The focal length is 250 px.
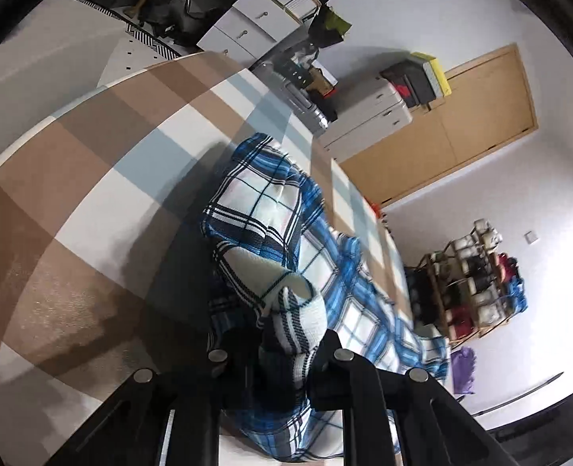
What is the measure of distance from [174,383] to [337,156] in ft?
5.307

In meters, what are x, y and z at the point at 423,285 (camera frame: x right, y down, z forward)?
(0.892, 0.329, 1.387)

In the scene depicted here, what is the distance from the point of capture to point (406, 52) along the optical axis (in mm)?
1253

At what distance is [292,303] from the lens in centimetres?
7.6

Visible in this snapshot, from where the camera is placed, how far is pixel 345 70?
1.468 metres

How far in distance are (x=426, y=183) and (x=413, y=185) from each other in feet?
0.432

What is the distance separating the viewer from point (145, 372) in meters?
0.060

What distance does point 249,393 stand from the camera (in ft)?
0.207

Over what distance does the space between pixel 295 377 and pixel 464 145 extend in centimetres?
232.4

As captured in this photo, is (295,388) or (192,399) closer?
(192,399)

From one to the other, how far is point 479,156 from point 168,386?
2.490 meters

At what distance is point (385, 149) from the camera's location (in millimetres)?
1864

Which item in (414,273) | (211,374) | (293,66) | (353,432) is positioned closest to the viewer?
(353,432)

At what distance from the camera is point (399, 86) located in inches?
46.96

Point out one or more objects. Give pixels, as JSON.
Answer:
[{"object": "checked bed cover", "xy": [80, 198]}]

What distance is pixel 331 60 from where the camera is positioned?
1.421 metres

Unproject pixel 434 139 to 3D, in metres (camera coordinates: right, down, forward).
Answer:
(1.227, -0.794, 1.670)

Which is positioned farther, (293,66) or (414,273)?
(414,273)
